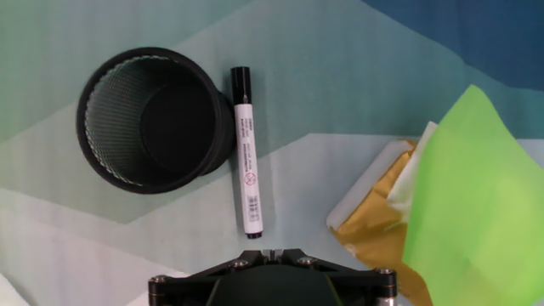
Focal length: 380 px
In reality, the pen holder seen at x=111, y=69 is 9 cm wide.
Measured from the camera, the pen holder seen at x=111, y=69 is 24 cm away.
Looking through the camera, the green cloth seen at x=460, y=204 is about 26 cm away.
